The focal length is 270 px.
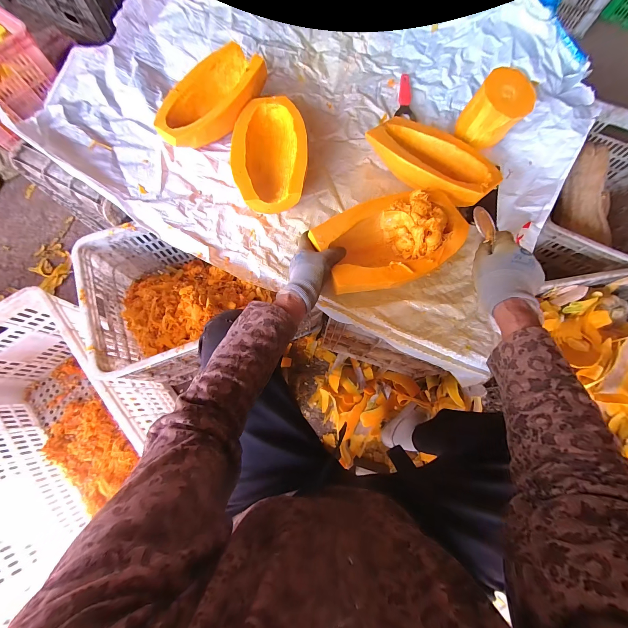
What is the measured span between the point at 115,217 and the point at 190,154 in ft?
0.76

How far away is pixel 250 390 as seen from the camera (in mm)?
340

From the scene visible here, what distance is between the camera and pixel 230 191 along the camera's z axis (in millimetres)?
591

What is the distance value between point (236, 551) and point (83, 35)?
2156 millimetres

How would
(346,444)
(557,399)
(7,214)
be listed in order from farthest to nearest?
(7,214), (346,444), (557,399)

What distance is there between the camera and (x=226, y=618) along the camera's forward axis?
155mm

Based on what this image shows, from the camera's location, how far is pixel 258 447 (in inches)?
15.87

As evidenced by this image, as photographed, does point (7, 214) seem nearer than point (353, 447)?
No

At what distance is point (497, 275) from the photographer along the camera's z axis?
36.8 centimetres

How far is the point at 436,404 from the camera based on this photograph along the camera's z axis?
0.76 m

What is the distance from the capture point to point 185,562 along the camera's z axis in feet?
0.59

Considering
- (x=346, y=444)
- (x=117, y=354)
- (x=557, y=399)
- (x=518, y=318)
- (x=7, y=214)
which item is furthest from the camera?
(x=7, y=214)

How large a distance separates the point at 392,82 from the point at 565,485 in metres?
0.88

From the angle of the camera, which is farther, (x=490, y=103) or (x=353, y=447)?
(x=353, y=447)

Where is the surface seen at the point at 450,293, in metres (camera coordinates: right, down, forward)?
(0.269, -0.041, 0.530)

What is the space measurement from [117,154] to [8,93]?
798 millimetres

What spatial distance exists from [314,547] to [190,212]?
595mm

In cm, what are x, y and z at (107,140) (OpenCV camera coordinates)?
(-48.2, -40.5, 62.6)

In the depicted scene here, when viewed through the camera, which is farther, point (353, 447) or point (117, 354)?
point (353, 447)

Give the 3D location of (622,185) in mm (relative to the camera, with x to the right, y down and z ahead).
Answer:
(1093, -457, 951)

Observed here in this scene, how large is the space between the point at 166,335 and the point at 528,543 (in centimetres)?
73.6

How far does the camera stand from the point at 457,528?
392mm

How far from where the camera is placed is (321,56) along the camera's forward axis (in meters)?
0.71
